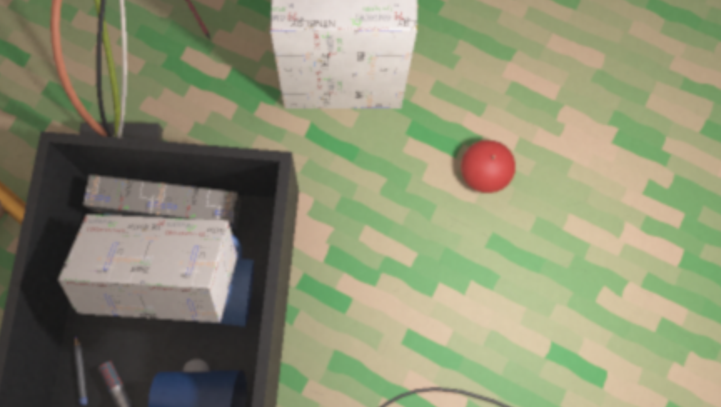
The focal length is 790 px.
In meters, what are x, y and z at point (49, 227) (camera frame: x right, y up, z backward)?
(-0.376, -0.029, -0.926)

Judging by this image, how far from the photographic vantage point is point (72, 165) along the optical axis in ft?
3.230

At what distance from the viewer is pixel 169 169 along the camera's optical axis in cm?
97.1

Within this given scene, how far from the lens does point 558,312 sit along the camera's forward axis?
1.038 meters

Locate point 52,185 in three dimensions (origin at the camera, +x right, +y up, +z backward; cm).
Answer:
(-37.2, 2.1, -92.4)

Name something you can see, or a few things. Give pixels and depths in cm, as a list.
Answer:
- battery (115, 387): 97.6 cm
- box (342, 44): 91.0 cm
- cup (201, 401): 90.4 cm

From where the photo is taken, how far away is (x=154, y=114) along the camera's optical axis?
109.4 centimetres

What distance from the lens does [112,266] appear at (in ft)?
2.735

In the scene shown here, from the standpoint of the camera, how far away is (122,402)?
3.187 feet

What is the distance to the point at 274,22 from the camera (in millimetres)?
875

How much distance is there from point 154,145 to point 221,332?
0.267 metres

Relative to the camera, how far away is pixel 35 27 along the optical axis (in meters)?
1.124
